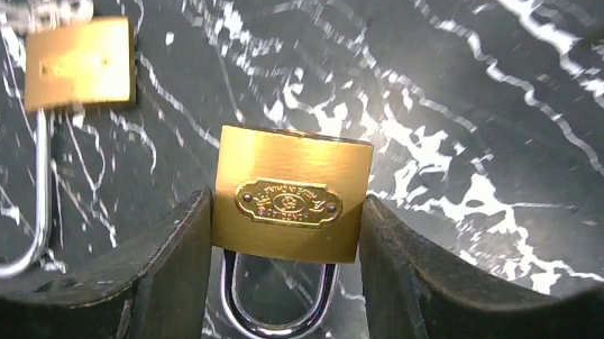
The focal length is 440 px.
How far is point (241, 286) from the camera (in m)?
0.215
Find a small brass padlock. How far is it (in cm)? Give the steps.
Pixel: (291, 189)
Edges: (216, 186), (362, 204)
Span in pixels = sqrt((362 - 216)^2 + (204 - 186)^2) = 147 px
True span: about 4.5 cm
Depth = focal length * true span / span in pixels = 440 * 4.5 / 147 = 13.5 cm
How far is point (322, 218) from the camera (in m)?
0.135
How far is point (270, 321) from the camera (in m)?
0.211
